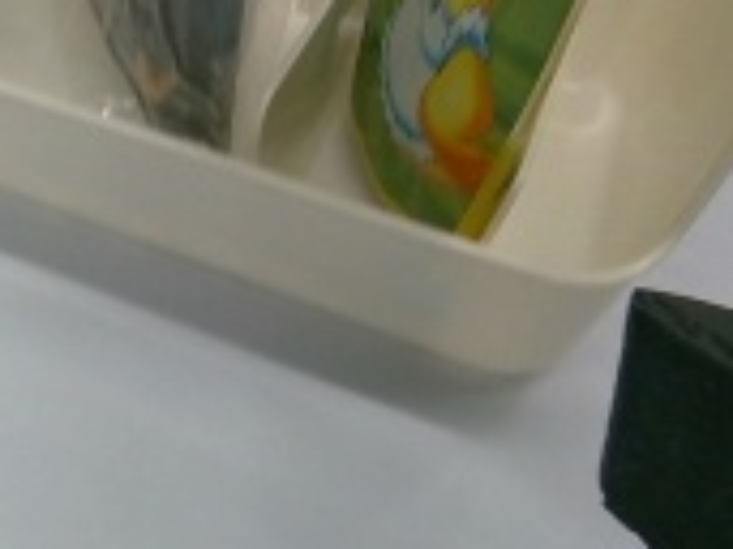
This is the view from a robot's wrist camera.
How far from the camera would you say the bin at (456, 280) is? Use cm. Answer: 20.7 centimeters
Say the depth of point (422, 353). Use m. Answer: 0.244 meters
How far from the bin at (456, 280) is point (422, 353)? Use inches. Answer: 1.6 inches
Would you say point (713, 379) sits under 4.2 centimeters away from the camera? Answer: nope
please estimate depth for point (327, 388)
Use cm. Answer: 23.2 centimeters
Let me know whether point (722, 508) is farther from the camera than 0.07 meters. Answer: yep
